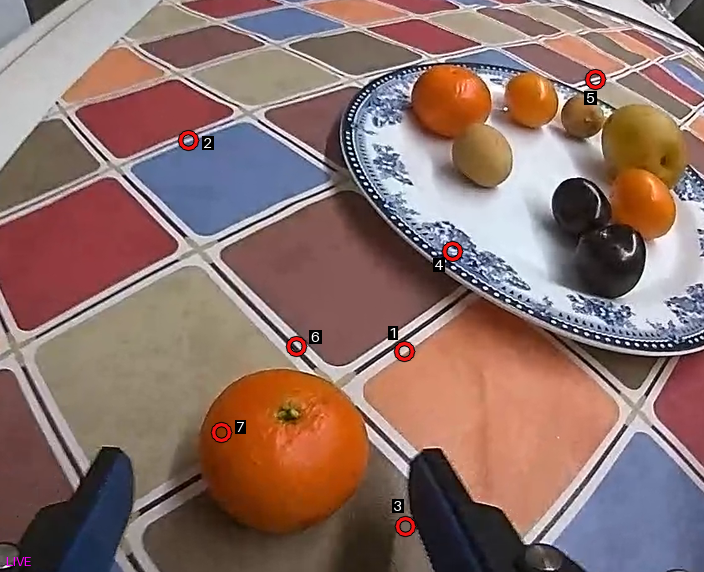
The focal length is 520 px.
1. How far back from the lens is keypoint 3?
0.126 m
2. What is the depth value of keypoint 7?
0.108 m
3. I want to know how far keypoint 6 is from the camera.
0.161 m
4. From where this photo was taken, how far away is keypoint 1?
0.165 m
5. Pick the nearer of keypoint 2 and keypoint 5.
Keypoint 2
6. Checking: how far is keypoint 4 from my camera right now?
0.181 m
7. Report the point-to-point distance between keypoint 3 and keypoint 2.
0.197 m
